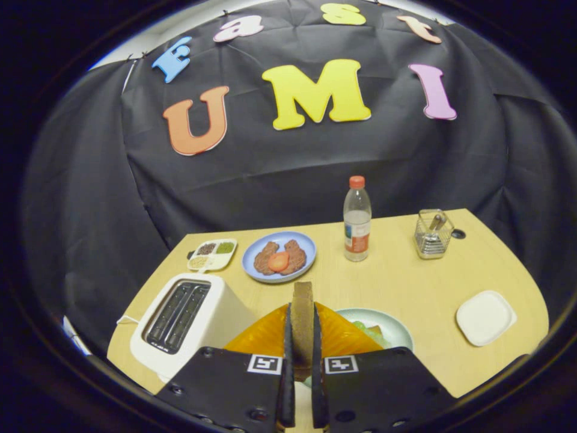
The z-distance from the camera to the wooden table seen at (409, 282) is 14 inches.
The z-distance from the camera to the blue plate seen at (253, 268) is 20 inches.
The camera sees the white toaster seen at (217, 325) at a depth of 8 inches.
The estimated depth of the pale plate seen at (400, 329) from the camera is 9 inches.
The spot at (434, 267) sits 14 inches from the camera.
Looking through the camera, the spot at (415, 341) is about 8 inches away.
The camera sees the spot at (265, 325) at a depth of 4 inches.
The spot at (246, 96) has a depth from the camera of 24 inches.
